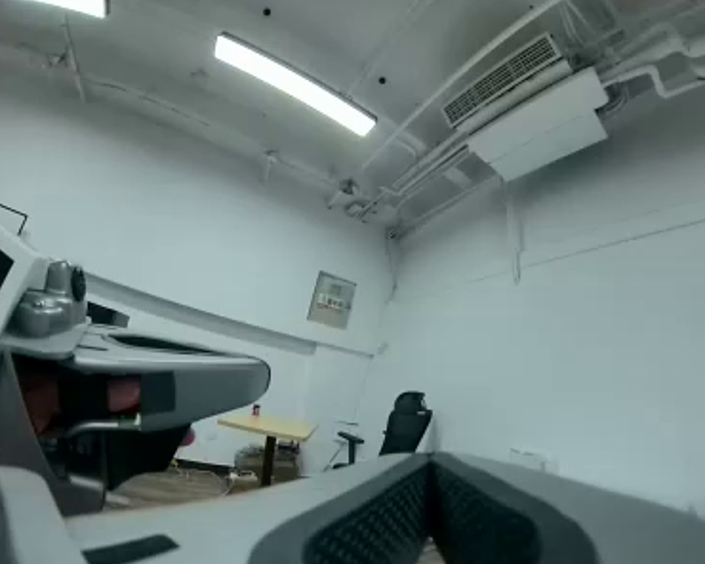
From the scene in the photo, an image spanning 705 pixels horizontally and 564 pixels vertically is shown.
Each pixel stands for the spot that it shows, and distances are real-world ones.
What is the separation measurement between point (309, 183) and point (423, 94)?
151.7 cm

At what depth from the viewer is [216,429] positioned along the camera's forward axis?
241.6cm

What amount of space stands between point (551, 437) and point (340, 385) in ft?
7.089

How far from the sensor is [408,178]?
2.506m

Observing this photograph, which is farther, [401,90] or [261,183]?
[261,183]

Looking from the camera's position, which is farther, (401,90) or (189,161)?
(189,161)

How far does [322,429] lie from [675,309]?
9.754 ft

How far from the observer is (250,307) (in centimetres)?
272.2

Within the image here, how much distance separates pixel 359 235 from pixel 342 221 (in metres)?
0.234

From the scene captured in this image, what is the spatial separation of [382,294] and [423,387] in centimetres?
125.0

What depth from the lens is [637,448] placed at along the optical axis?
678mm

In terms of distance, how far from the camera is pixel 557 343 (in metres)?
1.210

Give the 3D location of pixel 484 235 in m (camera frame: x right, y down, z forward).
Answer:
(0.960, -0.367, 1.977)

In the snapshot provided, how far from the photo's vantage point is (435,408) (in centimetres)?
199.8

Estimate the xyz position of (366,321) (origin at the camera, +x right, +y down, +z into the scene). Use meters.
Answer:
(0.144, 0.414, 3.080)

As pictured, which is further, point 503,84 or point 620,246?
point 503,84

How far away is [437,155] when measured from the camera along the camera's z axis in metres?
2.174

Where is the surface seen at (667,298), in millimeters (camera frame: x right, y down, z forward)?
(1270, 29, 735)

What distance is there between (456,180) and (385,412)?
229.4 centimetres

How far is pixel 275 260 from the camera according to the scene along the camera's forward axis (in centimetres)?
287.3

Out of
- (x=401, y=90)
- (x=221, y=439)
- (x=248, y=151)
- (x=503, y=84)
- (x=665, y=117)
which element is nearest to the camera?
(x=665, y=117)

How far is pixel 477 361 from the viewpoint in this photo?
1724 mm

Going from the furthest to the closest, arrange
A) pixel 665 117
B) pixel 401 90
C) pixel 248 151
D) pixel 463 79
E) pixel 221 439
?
1. pixel 248 151
2. pixel 221 439
3. pixel 401 90
4. pixel 463 79
5. pixel 665 117
